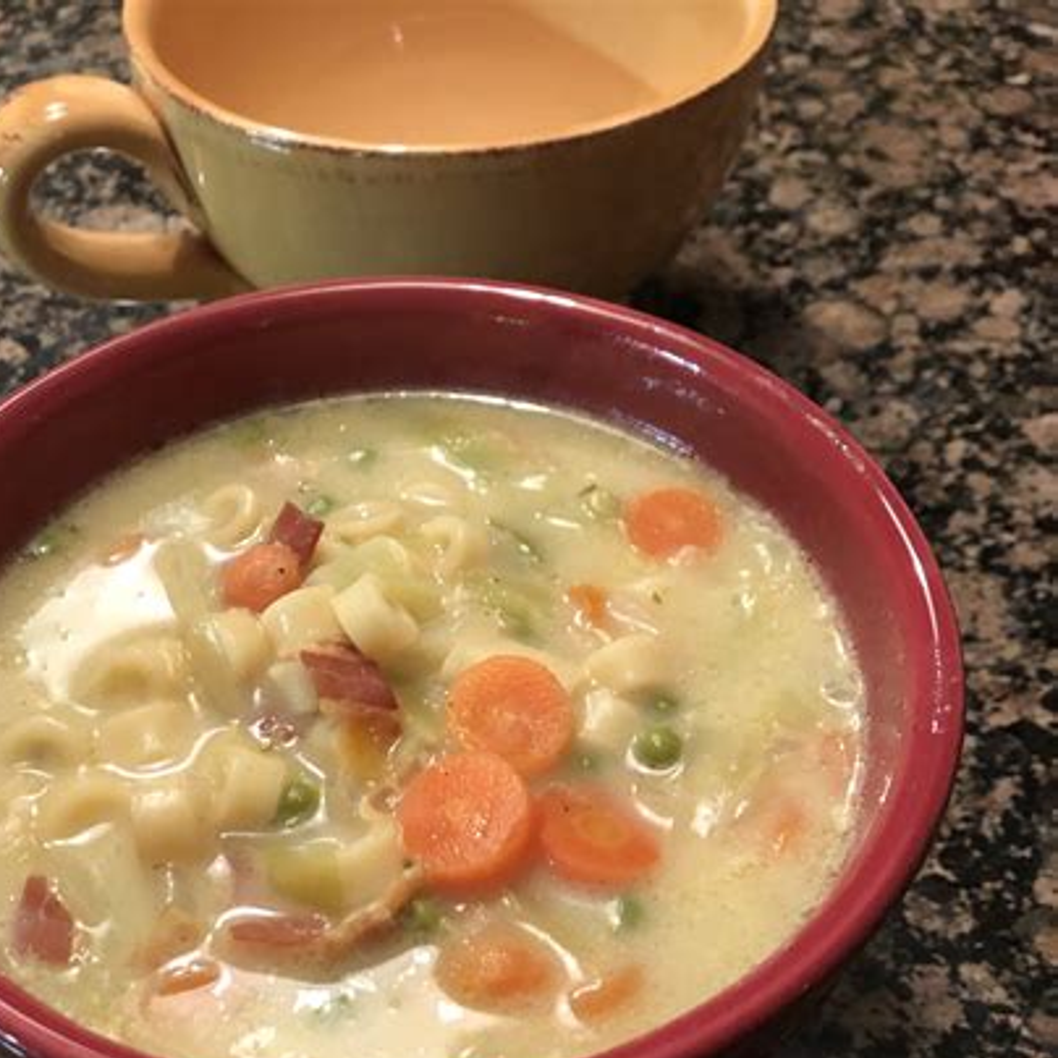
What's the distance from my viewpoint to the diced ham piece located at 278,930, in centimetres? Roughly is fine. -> 29 cm
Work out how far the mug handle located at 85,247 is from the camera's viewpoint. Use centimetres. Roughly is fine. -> 40 cm
